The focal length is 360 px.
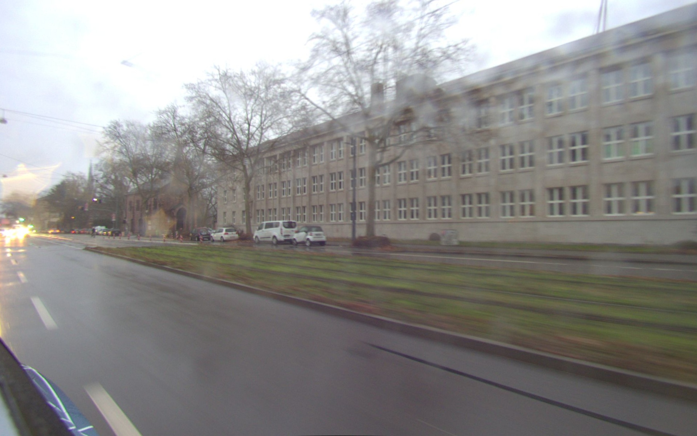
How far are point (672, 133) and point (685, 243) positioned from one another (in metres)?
6.76

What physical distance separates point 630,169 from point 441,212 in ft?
43.4

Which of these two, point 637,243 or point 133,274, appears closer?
point 133,274

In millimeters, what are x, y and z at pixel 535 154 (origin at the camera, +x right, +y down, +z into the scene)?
(13778, -4328, 25967)

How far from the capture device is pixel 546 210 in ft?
83.1

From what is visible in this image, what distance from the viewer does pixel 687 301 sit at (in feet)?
20.3

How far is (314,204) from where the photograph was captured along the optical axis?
44.1 m

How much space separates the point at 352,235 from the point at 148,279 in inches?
1164

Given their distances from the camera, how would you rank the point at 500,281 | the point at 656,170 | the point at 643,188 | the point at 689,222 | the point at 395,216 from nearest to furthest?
1. the point at 500,281
2. the point at 689,222
3. the point at 656,170
4. the point at 643,188
5. the point at 395,216

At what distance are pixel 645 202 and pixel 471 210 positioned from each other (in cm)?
1234

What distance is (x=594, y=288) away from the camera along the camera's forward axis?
7.47 meters

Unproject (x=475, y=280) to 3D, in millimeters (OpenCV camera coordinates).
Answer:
(3077, 1435, 8444)

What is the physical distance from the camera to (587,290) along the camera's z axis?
23.6 feet

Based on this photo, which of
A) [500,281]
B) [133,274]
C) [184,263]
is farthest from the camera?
[184,263]

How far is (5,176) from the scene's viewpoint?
52.2 meters

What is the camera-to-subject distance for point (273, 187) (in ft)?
167

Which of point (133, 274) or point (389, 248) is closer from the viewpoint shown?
point (133, 274)

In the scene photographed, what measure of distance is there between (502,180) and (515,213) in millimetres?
2672

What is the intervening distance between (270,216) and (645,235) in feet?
135

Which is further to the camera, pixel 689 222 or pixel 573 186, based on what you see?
pixel 573 186

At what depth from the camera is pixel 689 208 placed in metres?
20.2

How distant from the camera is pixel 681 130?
810 inches

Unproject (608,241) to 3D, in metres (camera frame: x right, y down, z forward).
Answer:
(16.49, 1.48, 22.48)
